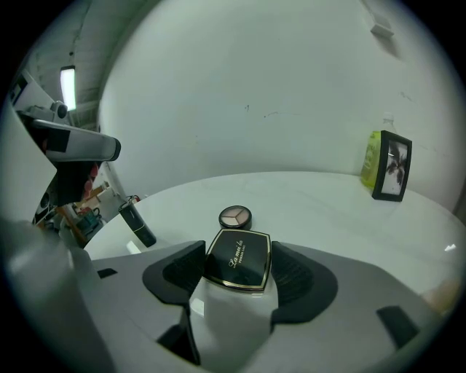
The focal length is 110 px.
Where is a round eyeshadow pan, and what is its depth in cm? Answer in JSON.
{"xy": [235, 216], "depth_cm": 16.3}
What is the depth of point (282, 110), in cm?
28.8
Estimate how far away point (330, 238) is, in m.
0.119
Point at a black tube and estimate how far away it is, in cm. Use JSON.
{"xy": [137, 223], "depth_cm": 12.0}
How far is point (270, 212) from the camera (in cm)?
18.9
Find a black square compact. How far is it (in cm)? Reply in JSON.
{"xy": [238, 257], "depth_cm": 9.9}
